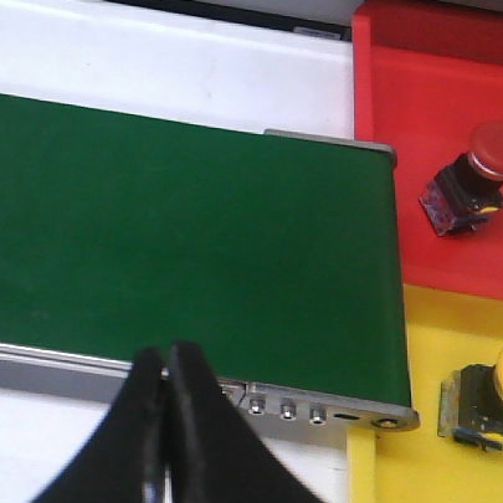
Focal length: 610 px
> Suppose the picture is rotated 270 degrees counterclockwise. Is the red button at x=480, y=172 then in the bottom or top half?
bottom
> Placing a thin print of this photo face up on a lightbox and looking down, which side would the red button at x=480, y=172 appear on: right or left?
right
